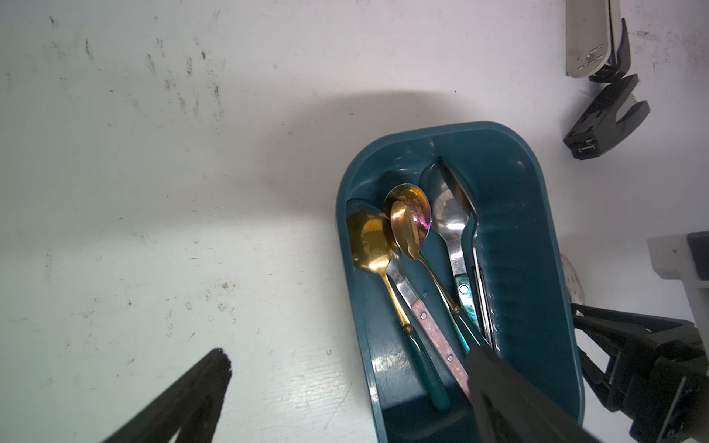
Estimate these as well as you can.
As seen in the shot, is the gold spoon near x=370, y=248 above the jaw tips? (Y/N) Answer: Y.
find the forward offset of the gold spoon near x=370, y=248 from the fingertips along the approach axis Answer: 4.2in.
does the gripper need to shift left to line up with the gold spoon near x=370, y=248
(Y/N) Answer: N.
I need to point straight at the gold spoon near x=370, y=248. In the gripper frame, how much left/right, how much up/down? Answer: 0.6in right, 0.9in down.
